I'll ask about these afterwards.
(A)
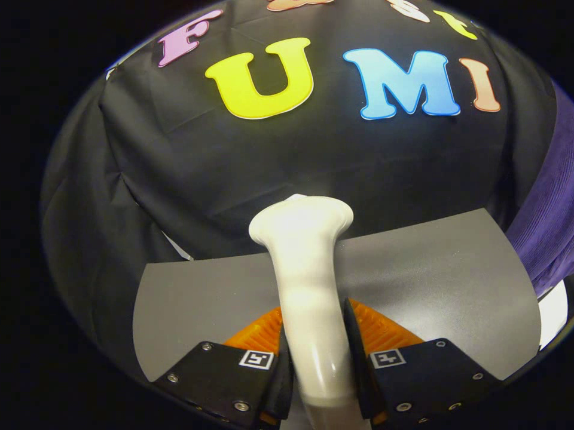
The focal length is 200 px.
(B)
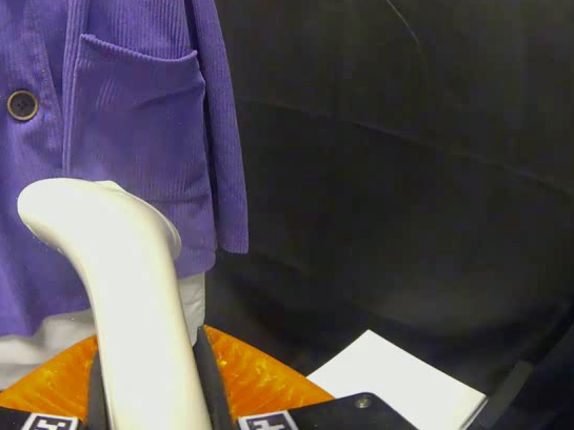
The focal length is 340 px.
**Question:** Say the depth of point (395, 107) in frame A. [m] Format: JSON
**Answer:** {"answer_m": 0.431}

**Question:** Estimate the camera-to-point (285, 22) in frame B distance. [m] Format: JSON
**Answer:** {"answer_m": 0.625}

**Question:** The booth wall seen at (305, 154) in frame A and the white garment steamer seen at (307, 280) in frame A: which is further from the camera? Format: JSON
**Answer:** {"answer": "booth wall"}

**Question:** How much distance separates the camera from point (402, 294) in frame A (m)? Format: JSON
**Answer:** {"answer_m": 0.135}

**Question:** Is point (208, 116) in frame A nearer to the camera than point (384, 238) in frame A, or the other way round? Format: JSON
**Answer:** {"answer": "point (384, 238) in frame A"}

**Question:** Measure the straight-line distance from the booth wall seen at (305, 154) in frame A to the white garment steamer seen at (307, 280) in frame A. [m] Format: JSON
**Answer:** {"answer_m": 0.526}

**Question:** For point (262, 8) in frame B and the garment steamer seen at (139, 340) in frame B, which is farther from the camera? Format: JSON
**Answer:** {"answer": "point (262, 8) in frame B"}

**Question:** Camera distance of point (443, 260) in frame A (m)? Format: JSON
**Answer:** {"answer_m": 0.142}

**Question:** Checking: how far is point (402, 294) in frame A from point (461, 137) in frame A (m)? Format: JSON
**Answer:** {"answer_m": 0.678}

